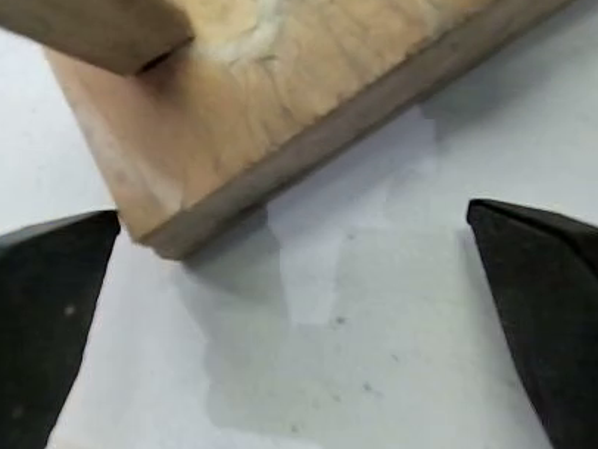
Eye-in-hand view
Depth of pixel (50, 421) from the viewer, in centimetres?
7.2 cm

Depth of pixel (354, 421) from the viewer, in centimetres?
10.3 cm

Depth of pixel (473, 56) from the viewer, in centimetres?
10.2 cm

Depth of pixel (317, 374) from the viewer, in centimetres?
10.6 cm

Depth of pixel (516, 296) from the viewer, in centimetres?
8.6 cm

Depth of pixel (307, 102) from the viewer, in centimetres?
8.4 cm

